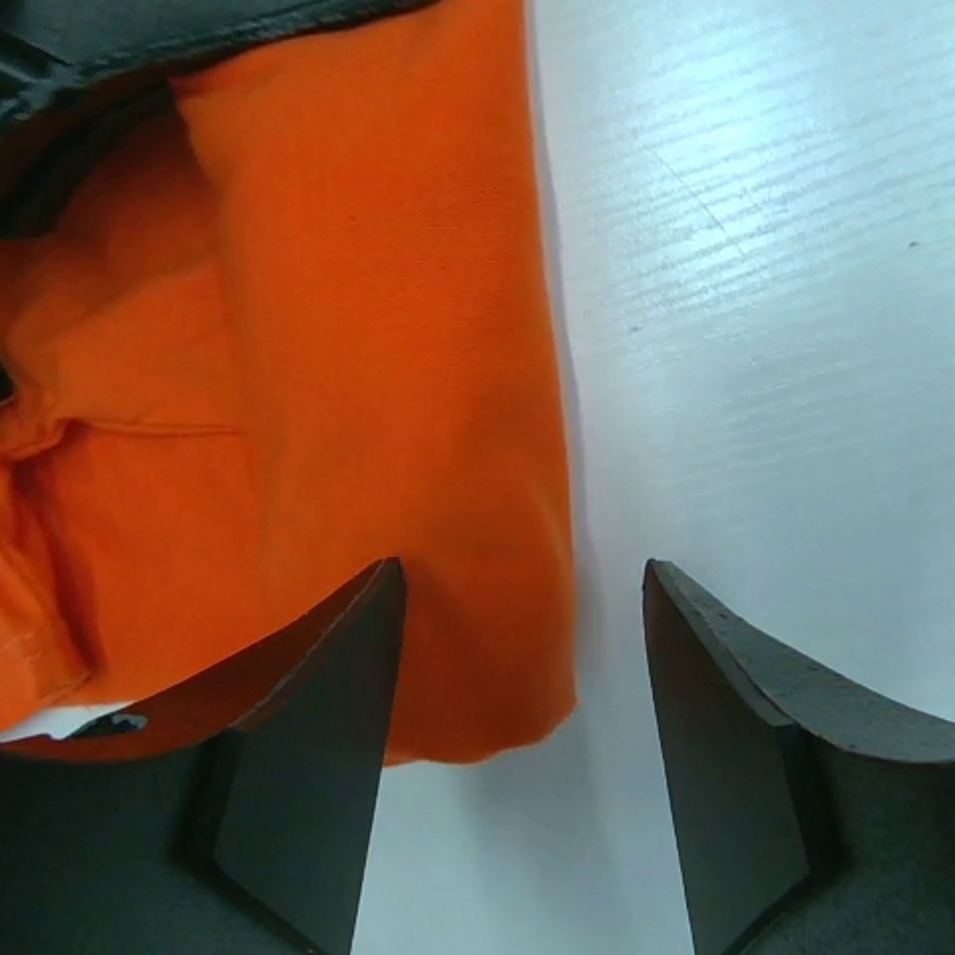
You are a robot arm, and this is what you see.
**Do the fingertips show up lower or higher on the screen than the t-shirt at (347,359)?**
lower

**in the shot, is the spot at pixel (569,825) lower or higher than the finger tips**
lower

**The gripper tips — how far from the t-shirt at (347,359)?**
about 5.9cm

